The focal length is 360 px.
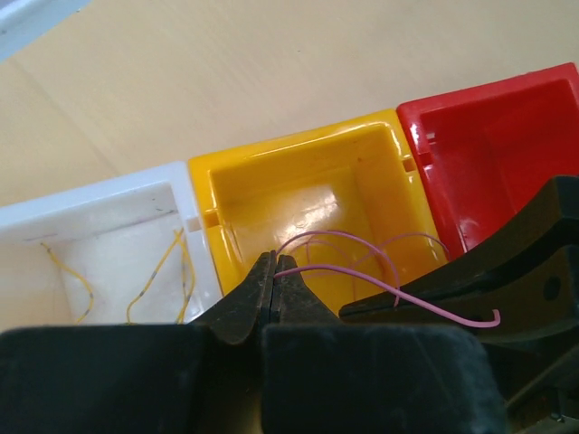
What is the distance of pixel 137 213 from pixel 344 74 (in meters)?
0.189

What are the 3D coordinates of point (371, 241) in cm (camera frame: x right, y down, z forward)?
(5.9, 1.5, 26.4)

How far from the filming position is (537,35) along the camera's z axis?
0.306 metres

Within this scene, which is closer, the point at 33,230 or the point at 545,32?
the point at 33,230

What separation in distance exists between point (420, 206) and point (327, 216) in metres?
0.082

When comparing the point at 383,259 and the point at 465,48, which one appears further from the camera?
the point at 465,48

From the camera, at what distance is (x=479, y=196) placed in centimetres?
27.8

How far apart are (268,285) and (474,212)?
0.228 metres

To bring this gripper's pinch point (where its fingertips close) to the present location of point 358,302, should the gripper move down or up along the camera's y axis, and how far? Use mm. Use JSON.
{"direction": "down", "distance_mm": 25}

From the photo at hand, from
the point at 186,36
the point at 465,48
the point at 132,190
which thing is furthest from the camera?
the point at 465,48

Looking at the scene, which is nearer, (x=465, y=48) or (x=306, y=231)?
(x=306, y=231)

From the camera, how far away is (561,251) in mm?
97

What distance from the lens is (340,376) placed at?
0.104 ft

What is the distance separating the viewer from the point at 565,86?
0.212 m

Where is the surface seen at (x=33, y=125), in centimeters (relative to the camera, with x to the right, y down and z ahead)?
(-18.7, -7.0, 25.4)

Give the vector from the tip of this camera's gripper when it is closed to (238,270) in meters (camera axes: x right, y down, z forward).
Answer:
(-0.023, 0.009, 0.038)

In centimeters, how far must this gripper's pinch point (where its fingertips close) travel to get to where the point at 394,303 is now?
5.7

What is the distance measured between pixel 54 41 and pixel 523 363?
347mm

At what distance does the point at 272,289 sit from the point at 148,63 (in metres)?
0.241

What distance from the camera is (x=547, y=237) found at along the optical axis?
0.106 meters

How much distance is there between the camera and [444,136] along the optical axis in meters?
0.253

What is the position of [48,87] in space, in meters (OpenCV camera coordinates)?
(-0.180, -0.100, 0.259)

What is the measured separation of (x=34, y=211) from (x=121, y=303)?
0.092 meters

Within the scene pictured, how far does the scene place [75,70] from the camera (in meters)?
0.262

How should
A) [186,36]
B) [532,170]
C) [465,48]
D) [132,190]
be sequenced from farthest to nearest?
[465,48]
[186,36]
[532,170]
[132,190]

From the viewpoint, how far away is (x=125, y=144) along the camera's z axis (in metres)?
0.259

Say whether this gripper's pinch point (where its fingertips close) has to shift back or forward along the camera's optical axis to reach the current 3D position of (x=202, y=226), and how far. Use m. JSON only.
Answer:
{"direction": "forward", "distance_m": 0.029}
